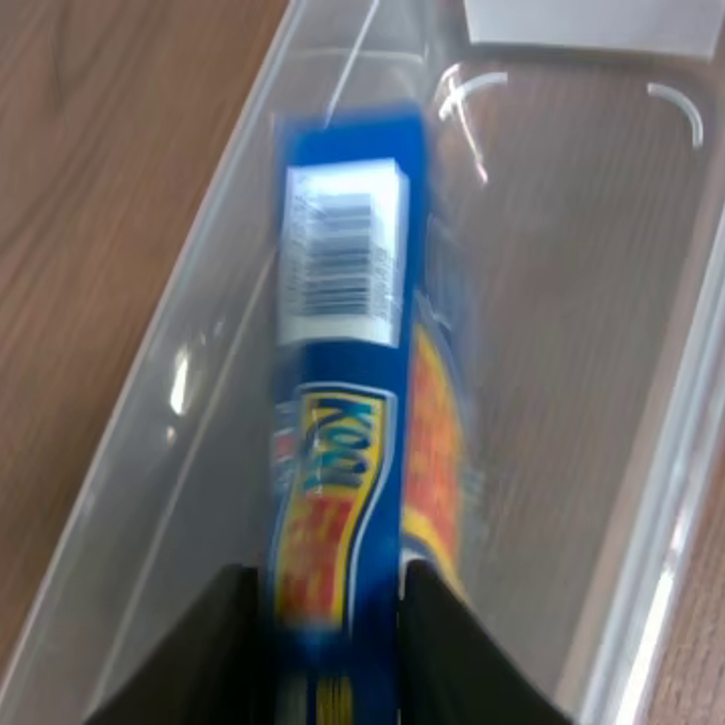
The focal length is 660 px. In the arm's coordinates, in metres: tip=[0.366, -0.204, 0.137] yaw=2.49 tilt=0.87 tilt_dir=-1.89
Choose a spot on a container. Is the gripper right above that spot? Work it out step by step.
Container: at (613, 150)
Where the gripper would land: (460, 599)
Error right in the picture ≈ 0.069 m
Error up in the picture ≈ 0.161 m
Picture right, in the arm's axes = (cos(yaw), sin(yaw)) = (cos(2.49), sin(2.49)) = (-0.795, 0.606)
Picture up, in the arm's axes = (-sin(yaw), cos(yaw)) = (-0.606, -0.795)
Move = error right · picture right + error up · picture up = 0.069 · (-0.795, 0.606) + 0.161 · (-0.606, -0.795) = (-0.152, -0.086) m
New position = tip + move = (0.366, -0.204) + (-0.152, -0.086) = (0.214, -0.290) m
Distance to move = √((-0.152)² + (-0.086)²) = 0.175 m
Lined up (within 0.02 m)? 0.175 ≥ 0.02, so no
